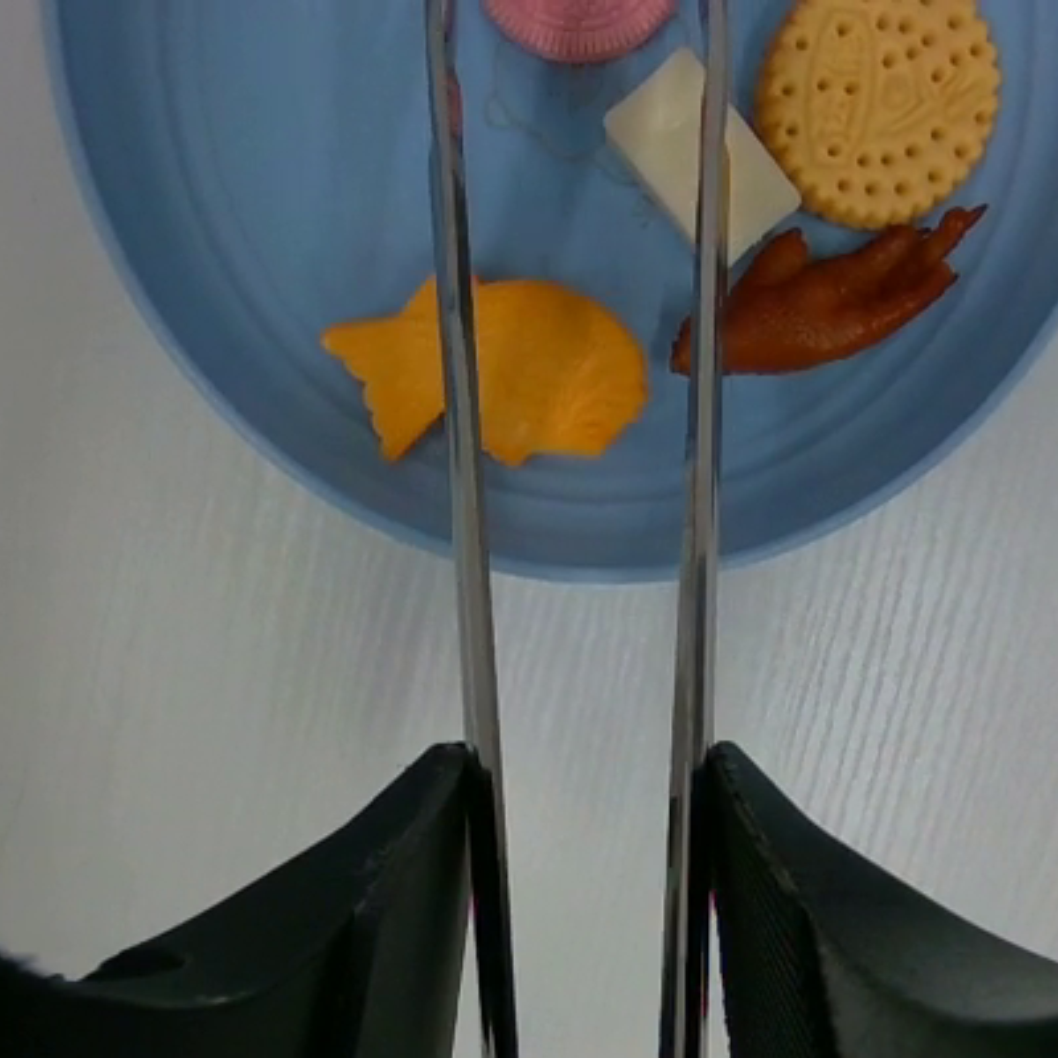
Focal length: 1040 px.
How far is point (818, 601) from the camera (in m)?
0.234
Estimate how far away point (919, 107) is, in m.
0.199
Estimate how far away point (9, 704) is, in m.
0.230
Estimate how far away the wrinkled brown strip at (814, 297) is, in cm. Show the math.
Physical span ~ 4.6 cm
Opposite edges: (723, 310), (956, 279)
Span in pixels = sqrt((956 - 723)**2 + (310 - 279)**2) = 235 px
Distance = focal length * physical span / span in pixels = 1040 * 4.6 / 235 = 20.4 cm
